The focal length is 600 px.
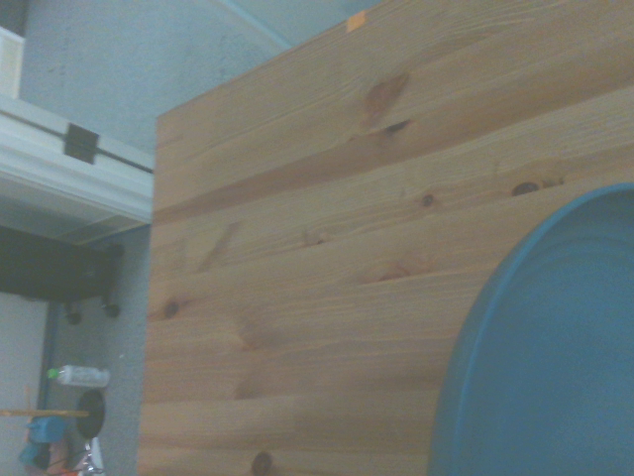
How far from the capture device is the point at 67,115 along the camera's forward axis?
106.21 inches

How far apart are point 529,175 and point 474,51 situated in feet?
0.41

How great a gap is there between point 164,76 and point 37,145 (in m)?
0.62

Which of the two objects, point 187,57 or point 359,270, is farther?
point 187,57

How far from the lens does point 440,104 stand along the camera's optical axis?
509 millimetres

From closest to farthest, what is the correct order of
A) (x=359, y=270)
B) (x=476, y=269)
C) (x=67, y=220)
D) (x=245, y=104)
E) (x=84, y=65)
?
(x=476, y=269), (x=359, y=270), (x=245, y=104), (x=67, y=220), (x=84, y=65)

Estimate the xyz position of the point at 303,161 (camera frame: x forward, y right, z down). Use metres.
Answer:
(0.597, -0.011, -0.084)

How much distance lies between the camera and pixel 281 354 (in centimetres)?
56.1

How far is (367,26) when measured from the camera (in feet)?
1.91

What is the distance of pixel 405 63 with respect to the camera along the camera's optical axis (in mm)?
542

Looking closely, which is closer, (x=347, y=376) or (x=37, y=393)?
(x=347, y=376)

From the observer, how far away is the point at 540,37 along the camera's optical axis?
46.6cm

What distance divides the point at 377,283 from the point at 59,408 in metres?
2.04

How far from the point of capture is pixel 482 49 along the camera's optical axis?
19.50 inches

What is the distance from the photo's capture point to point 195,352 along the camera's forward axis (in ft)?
2.09

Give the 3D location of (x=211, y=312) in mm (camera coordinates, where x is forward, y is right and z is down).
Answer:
(635, -109, 72)

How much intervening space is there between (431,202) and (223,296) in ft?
0.82

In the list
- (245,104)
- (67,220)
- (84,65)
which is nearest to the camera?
(245,104)

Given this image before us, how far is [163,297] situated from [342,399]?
0.916 feet

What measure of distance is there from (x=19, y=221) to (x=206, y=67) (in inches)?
33.27

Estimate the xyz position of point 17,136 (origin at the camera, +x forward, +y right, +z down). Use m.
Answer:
(1.770, -0.868, -0.318)

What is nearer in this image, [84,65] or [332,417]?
[332,417]

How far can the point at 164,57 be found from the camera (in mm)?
2283
